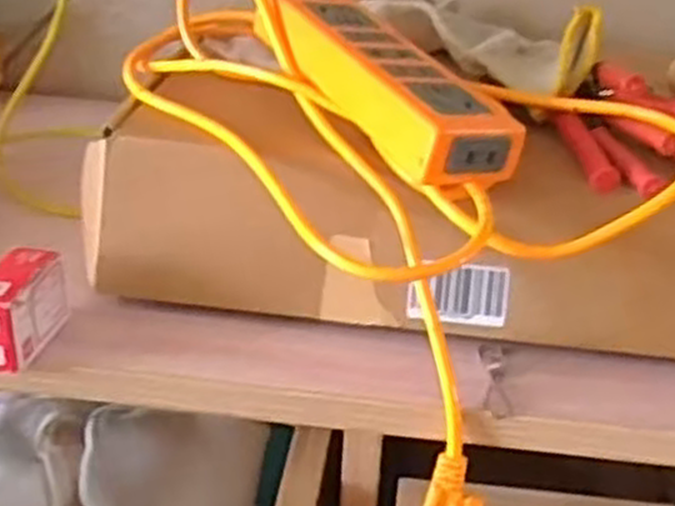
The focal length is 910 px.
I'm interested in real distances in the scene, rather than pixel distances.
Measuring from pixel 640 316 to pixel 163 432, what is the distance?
0.875 ft

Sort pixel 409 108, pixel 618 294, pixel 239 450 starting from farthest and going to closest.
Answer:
pixel 239 450 > pixel 618 294 > pixel 409 108

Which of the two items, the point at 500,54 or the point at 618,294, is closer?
the point at 618,294

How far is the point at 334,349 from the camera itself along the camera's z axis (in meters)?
0.47

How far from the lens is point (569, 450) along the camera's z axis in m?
0.42

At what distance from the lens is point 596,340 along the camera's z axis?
0.46 meters

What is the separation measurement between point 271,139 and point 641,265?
0.672 feet

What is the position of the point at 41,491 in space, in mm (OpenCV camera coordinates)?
(-145, 118, 457)

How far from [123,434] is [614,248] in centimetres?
28.3

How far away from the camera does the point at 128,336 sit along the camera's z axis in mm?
466

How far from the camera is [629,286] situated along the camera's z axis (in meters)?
0.46

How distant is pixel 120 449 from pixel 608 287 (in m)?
0.27

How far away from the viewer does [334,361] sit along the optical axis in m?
0.47

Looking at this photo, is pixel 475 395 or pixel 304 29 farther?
pixel 304 29

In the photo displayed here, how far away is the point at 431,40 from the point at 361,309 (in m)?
0.18

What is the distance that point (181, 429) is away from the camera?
1.696 feet

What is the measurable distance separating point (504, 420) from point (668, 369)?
0.10 meters

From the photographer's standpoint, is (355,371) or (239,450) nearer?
(355,371)

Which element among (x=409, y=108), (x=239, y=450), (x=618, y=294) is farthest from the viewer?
(x=239, y=450)

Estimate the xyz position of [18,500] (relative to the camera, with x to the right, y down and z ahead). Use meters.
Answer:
(-0.154, 0.120, 0.449)

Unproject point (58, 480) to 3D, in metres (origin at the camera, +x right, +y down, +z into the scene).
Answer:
(-0.141, 0.115, 0.468)

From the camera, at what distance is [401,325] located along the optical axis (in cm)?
46.8

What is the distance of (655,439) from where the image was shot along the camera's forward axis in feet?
1.38
